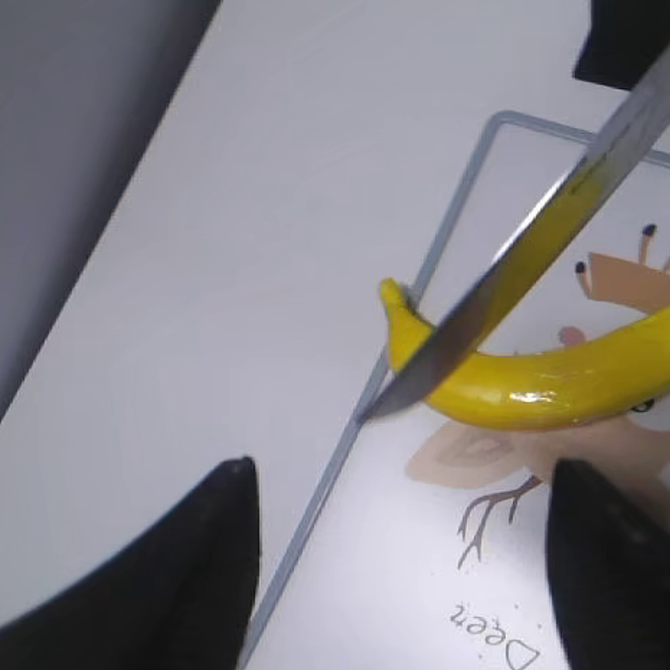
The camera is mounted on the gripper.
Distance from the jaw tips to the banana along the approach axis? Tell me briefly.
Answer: Roughly 18.6 centimetres ahead of the tips.
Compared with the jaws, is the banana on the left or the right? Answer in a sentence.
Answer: The answer is right.
